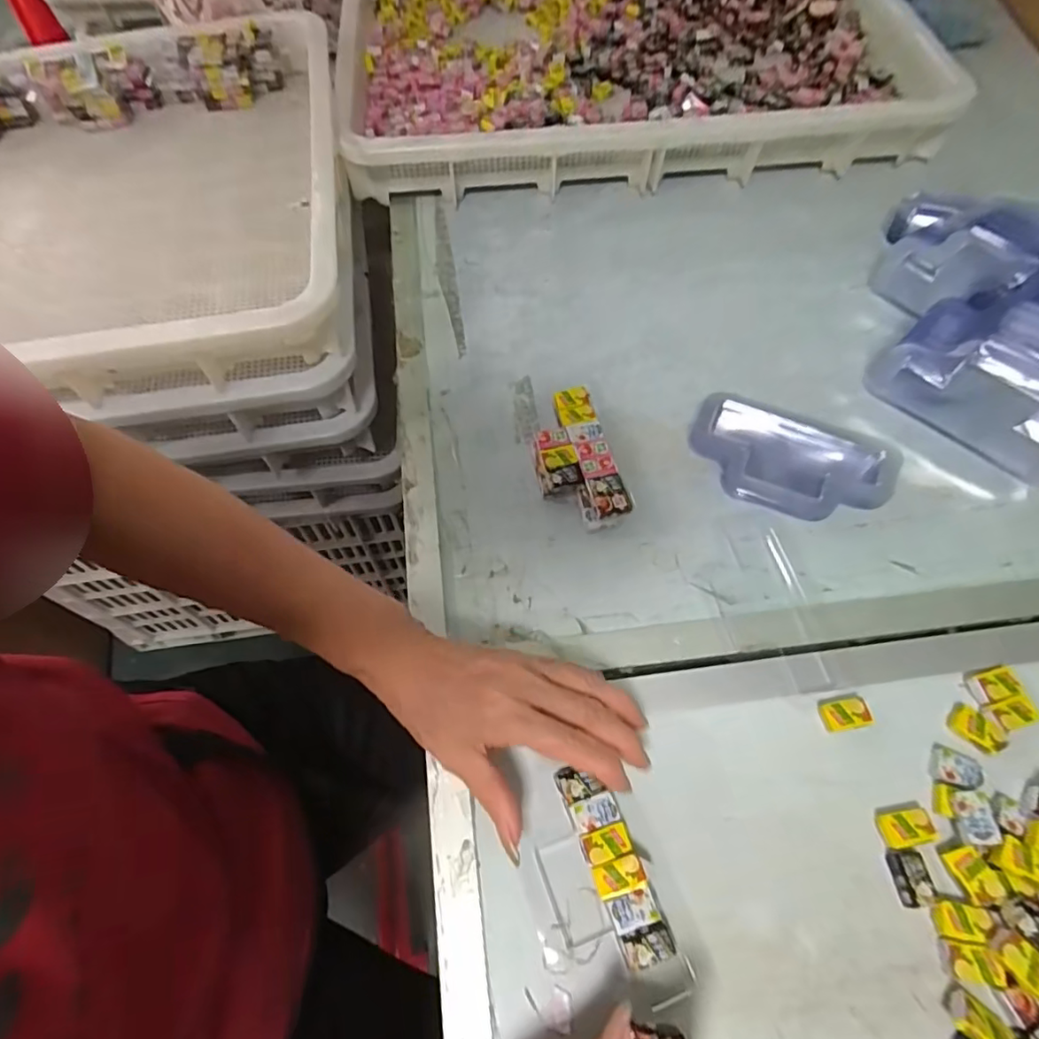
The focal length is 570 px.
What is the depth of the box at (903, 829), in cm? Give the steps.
Edge pixels: (878, 833), (932, 821)
True span ≈ 3.1 cm
Apparent span = √((932 - 878)² + (833 - 821)²) = 55 px
Depth = focal length · true span / apparent span = 570 · 3.1 / 55 = 32.1 cm
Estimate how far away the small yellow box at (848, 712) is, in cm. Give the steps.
Edge pixels: (819, 719), (869, 708)
True span ≈ 3.0 cm
Apparent span = √((869 - 819)² + (719 - 708)²) = 51 px
Depth = focal length · true span / apparent span = 570 · 3.0 / 51 = 33.5 cm
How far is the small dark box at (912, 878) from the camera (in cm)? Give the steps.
Edge pixels: (893, 849), (918, 909)
True span ≈ 3.5 cm
Apparent span = √((918 - 893)² + (909 - 849)²) = 65 px
Depth = focal length · true span / apparent span = 570 · 3.5 / 65 = 30.7 cm
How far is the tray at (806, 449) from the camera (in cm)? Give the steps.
Edge pixels: (689, 430), (892, 494)
True span ≈ 15.5 cm
Apparent span = √((892 - 689)² + (494 - 430)²) = 213 px
Depth = focal length · true span / apparent span = 570 · 15.5 / 213 = 41.5 cm
